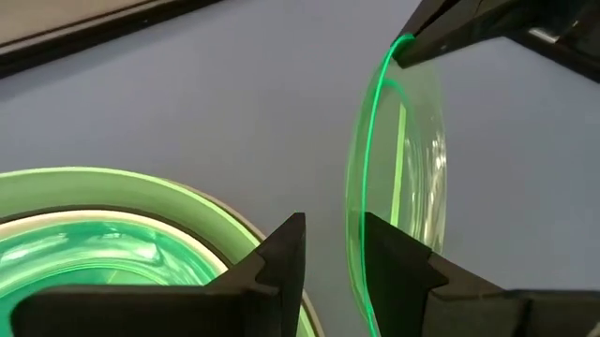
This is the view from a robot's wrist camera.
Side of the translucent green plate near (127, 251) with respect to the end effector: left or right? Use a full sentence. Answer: With respect to the fingers, the translucent green plate near (127, 251) is located on the left.
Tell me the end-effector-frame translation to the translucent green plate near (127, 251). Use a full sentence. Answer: In the tool frame, the offset from the fingertips to the translucent green plate near (127, 251) is 9.9 centimetres to the left, 3.5 centimetres down and 3.3 centimetres forward.
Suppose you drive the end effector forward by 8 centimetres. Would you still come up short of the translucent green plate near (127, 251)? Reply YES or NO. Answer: NO.
